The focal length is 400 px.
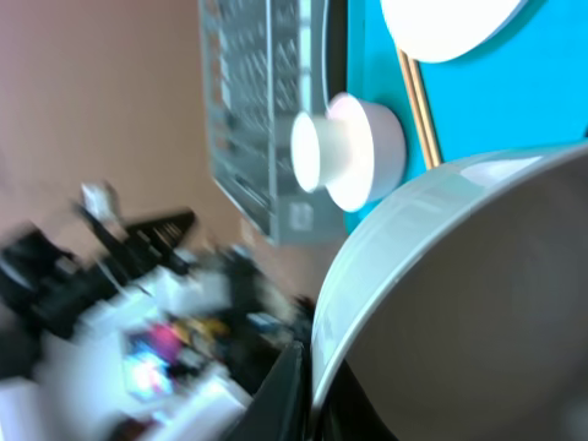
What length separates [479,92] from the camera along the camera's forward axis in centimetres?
30.5

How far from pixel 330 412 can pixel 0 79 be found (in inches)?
41.95

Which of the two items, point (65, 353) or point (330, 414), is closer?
point (330, 414)

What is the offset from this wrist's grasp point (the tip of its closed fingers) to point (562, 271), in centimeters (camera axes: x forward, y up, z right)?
(2.8, 1.8, 8.2)

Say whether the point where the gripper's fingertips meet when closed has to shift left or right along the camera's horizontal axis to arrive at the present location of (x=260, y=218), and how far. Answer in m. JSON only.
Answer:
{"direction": "left", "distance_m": 0.052}

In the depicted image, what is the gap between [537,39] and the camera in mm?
255

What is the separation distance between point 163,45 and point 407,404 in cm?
99.0

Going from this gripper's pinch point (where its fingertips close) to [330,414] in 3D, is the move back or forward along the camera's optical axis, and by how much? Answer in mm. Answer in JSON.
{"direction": "back", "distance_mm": 33}

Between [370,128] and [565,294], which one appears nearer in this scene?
[565,294]

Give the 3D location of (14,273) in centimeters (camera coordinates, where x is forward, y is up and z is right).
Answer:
(44.2, -5.8, -30.4)

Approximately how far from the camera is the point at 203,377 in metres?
0.538

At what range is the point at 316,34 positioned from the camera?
44.6 centimetres

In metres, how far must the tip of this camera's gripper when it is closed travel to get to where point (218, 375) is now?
0.481

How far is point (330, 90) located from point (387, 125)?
115 millimetres

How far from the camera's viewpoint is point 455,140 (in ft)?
1.094

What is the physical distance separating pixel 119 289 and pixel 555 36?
0.478 metres

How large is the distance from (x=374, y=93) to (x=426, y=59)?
4.48 inches

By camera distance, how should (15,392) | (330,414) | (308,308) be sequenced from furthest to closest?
1. (308,308)
2. (15,392)
3. (330,414)

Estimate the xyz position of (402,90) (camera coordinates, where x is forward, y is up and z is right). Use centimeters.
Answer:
(39.3, 13.1, 10.9)

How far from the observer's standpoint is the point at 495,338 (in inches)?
5.22

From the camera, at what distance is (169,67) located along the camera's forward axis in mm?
950

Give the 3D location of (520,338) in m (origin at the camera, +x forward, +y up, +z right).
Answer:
(0.131, -0.040, 0.077)

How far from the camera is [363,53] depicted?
45.1cm

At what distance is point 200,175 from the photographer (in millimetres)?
1040

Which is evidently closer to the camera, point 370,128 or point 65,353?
point 370,128

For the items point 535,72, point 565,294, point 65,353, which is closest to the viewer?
point 565,294

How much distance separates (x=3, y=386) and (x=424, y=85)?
54.7 centimetres
